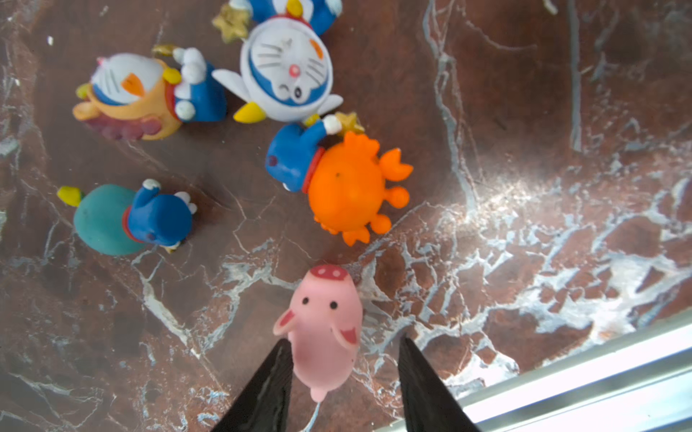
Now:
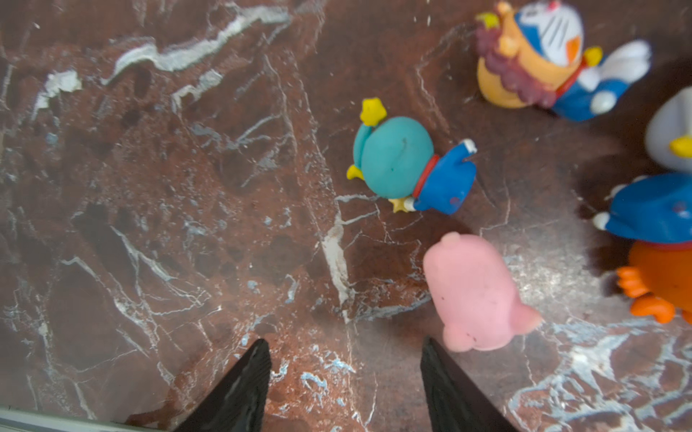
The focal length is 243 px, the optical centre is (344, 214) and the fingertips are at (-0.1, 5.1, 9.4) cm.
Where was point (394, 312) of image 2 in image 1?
[222, 331]
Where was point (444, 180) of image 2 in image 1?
[138, 223]
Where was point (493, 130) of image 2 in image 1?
[193, 150]
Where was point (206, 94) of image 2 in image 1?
[4, 231]
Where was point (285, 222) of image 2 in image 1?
[113, 302]
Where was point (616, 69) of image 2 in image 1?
[188, 77]
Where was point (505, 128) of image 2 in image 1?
[198, 145]
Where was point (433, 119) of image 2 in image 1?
[151, 166]
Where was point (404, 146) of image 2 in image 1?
[86, 217]
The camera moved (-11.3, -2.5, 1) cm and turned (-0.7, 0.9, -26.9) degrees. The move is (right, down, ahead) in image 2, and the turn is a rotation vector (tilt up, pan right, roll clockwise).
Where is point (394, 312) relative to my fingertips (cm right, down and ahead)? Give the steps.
Same point in image 1: (222, 331)
Lens distortion: small
Without the rotation = (222, 331) rotated by (0.7, -0.9, 26.9) degrees = (178, 260)
Disparity in x = 178 - 394 = -216 px
Pixels from centre = 178 - 344 = -166 px
Depth = (focal length · move right - pixels from centre · move ahead) / disparity = (243 · (-11.3) - (-166) · 1) / (-216) = (-2745.9 - (-166)) / (-216) = -2579.9 / (-216) = 11.9 cm
Right of the camera ≈ 2.4 cm
Down from the camera ≈ 4.5 cm
Offset = (right, down, depth) - fingertips = (2.4, 4.5, 11.9) - (-0.1, 5.1, 9.4) = (2.5, -0.6, 2.5) cm
If I closed now, would that point be between the fingertips? no
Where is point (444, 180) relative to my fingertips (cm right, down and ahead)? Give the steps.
Same point in image 1: (138, 223)
Lens distortion: small
Without the rotation = (138, 223) rotated by (0.7, -0.9, 26.9) degrees = (150, 124)
Disparity in x = 150 - 444 = -294 px
Pixels from centre = 150 - 344 = -194 px
Depth = (focal length · move right - pixels from centre · move ahead) / disparity = (243 · (-11.3) - (-194) · 1) / (-294) = (-2745.9 - (-194)) / (-294) = -2551.9 / (-294) = 8.7 cm
Right of the camera = (x - centre x) · depth / focal length = (444 - 344) · 8.7 / 243 = 3.6 cm
Down from the camera = (y - centre y) · depth / focal length = (180 - 214) · 8.7 / 243 = -1.2 cm
Offset = (right, down, depth) - fingertips = (3.6, -1.2, 8.7) - (-0.1, 5.1, 9.4) = (3.7, -6.3, -0.7) cm
If I closed now, would that point be between the fingertips? no
